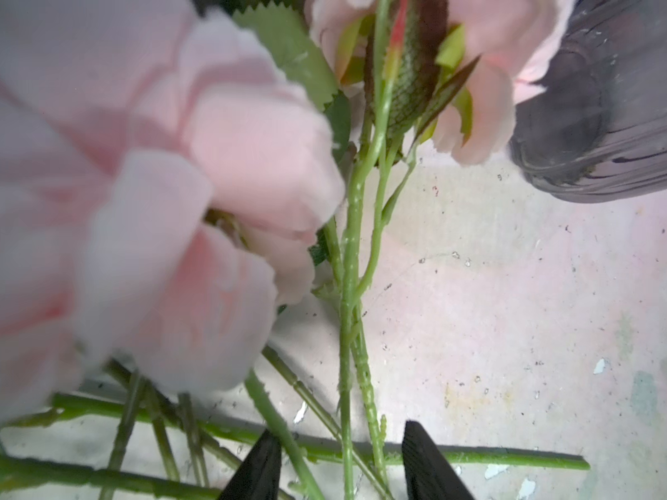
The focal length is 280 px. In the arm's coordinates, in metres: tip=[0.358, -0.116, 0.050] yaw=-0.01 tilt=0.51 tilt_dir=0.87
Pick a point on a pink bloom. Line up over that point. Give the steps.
Pink bloom: pixel (515, 32)
Where the gripper would land: (317, 378)
Offset right in the image ≈ 0.032 m
Offset up in the image ≈ 0.104 m
Image right, in the arm's axes = (cos(yaw), sin(yaw)) = (cos(-0.01), sin(-0.01)) = (1.000, -0.010)
Image up, in the arm's axes = (-sin(yaw), cos(yaw)) = (0.010, 1.000)
Move = offset right · image right + offset up · image up = 0.032 · (1.000, -0.010) + 0.104 · (0.010, 1.000) = (0.033, 0.104) m
New position = tip + move = (0.358, -0.116) + (0.033, 0.104) = (0.391, -0.012) m
Length of the move = √(0.033² + 0.104²) = 0.109 m
Lined up already (within 0.02 m)? 0.109 ≥ 0.02, so no
